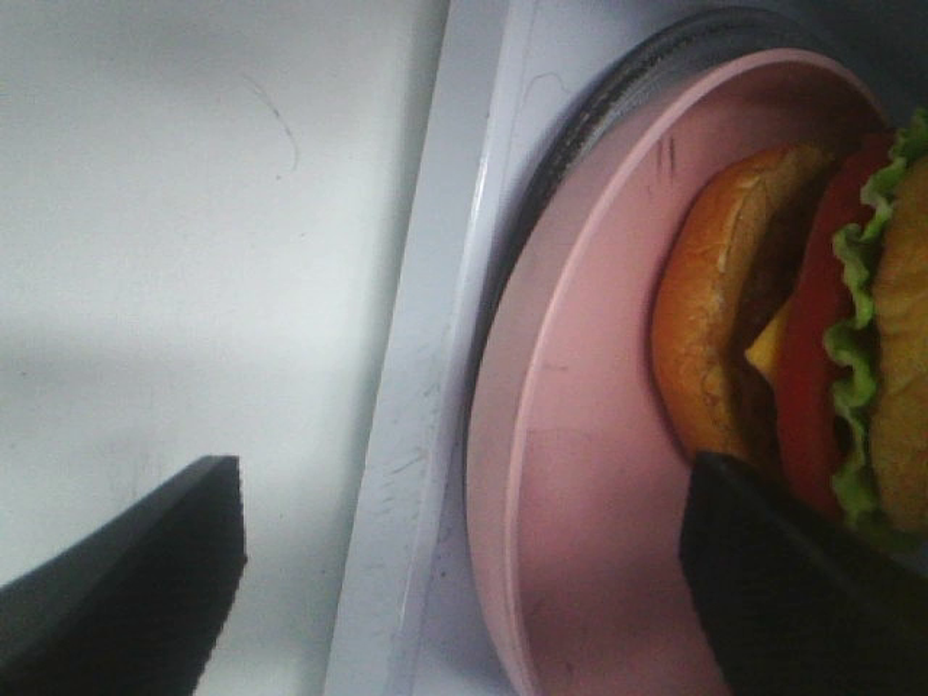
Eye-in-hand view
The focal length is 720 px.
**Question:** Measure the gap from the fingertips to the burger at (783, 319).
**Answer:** 4 inches

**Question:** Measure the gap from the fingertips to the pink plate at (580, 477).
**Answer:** 3 inches

